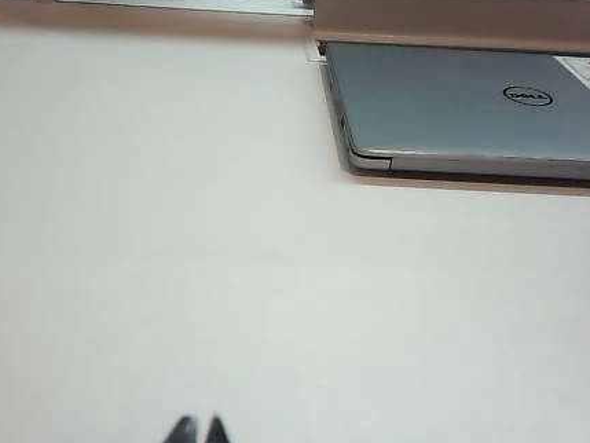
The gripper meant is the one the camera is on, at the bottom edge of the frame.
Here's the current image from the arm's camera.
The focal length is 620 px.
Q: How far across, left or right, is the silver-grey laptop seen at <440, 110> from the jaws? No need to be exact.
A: It's 148 millimetres right.
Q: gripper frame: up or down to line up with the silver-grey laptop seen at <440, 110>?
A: It's down in the gripper's frame.
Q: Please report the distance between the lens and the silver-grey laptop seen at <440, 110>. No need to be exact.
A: 500 millimetres from the camera.
